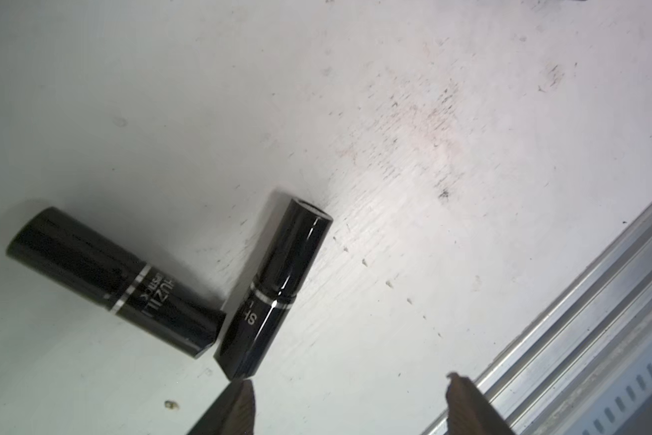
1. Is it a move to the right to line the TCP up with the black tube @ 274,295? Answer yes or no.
no
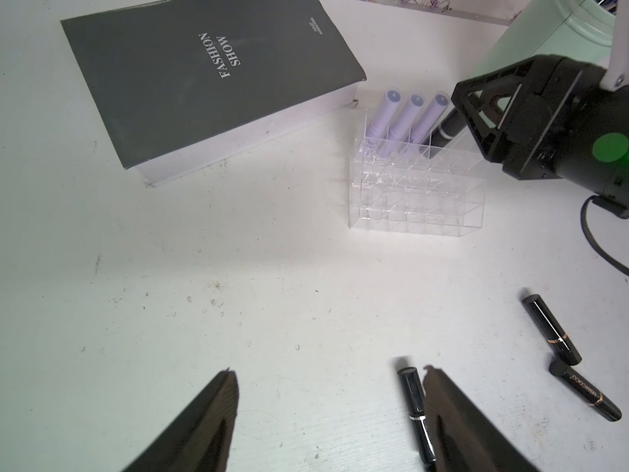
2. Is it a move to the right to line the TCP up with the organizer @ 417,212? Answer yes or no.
yes
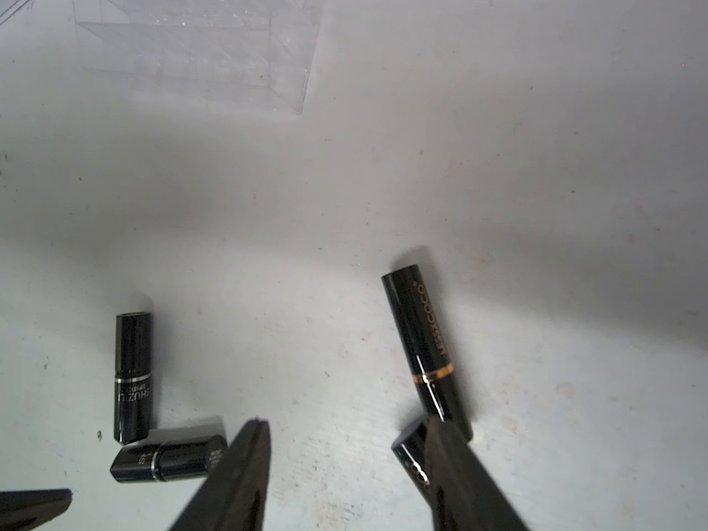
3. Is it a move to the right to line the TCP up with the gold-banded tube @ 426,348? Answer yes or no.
yes
